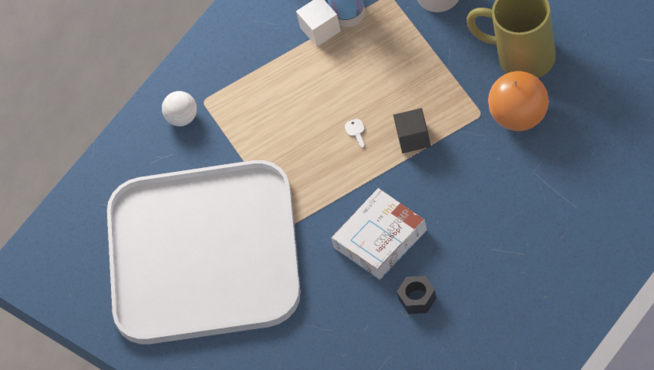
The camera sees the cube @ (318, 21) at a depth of 3.57 m.
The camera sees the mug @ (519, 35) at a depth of 3.44 m.
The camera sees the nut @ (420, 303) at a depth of 3.36 m.
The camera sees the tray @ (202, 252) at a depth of 3.45 m.
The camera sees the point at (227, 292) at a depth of 3.42 m.
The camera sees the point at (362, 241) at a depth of 3.41 m.
